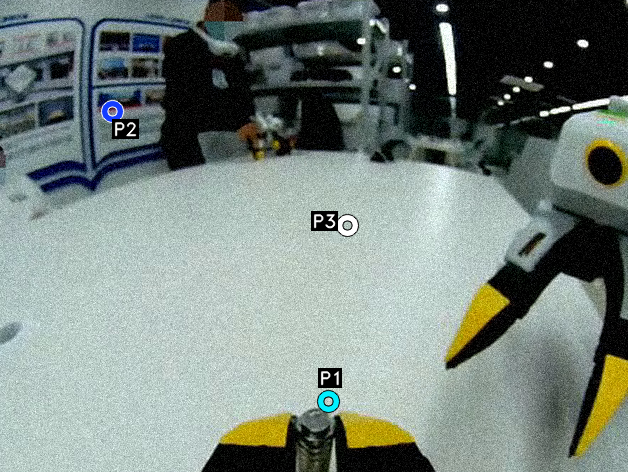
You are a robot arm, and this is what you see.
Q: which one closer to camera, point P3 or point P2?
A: Point P3
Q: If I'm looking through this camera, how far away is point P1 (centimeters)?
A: 16.7 cm
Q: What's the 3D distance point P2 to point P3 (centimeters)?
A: 204.1 cm
